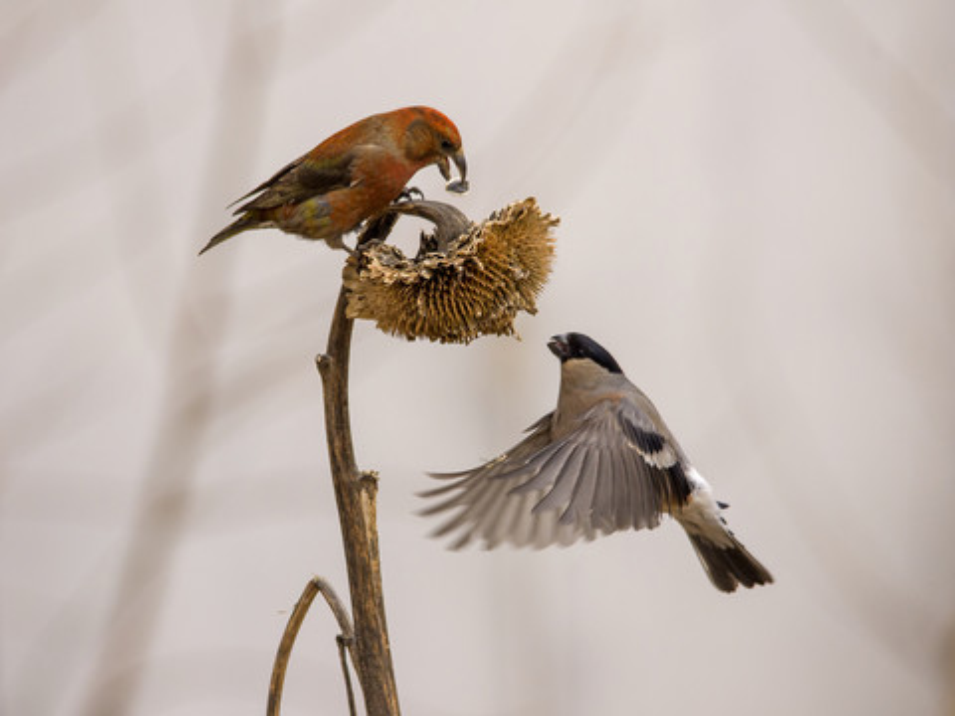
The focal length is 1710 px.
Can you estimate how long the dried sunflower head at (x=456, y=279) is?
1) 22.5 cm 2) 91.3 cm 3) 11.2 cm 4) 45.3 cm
3
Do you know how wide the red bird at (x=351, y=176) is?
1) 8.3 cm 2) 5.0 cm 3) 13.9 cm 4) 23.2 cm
2
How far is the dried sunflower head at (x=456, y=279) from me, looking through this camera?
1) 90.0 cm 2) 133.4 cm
1
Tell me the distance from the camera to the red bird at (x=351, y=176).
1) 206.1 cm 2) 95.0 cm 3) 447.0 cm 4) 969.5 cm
2
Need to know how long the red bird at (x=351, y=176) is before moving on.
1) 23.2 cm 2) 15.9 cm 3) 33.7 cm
2
